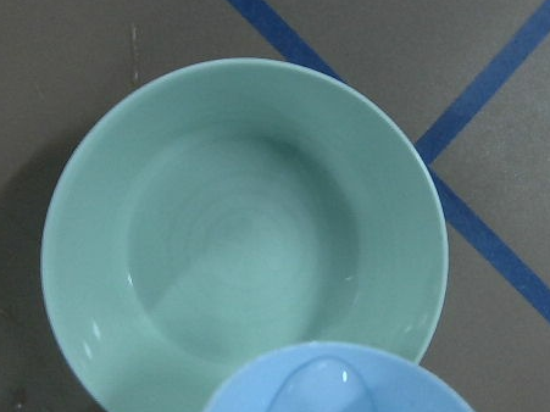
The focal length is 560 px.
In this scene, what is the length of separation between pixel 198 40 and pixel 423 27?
8.7 centimetres

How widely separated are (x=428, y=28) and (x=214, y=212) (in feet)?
0.359

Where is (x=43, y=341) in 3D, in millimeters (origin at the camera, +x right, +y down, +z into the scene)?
(-84, 49, 204)

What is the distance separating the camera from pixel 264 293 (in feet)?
0.675

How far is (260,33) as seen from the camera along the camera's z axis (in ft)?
0.694

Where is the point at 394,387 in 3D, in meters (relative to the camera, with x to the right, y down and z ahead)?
(0.033, 0.050, 0.156)

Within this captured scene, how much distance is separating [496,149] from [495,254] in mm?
41

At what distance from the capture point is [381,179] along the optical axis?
0.632 ft

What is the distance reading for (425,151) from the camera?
8.54 inches

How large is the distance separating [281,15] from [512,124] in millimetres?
100

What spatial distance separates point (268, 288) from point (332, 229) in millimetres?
32

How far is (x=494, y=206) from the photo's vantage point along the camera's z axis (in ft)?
0.722

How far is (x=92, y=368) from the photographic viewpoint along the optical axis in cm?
16.8

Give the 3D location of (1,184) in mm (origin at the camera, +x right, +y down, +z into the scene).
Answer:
(-98, -8, 203)

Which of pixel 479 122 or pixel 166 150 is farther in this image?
pixel 479 122

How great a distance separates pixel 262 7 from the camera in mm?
212

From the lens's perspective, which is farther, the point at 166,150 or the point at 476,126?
the point at 476,126

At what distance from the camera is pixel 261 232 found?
0.676ft

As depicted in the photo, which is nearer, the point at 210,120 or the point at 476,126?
the point at 210,120

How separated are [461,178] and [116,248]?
0.433 ft

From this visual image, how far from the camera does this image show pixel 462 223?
0.717 ft
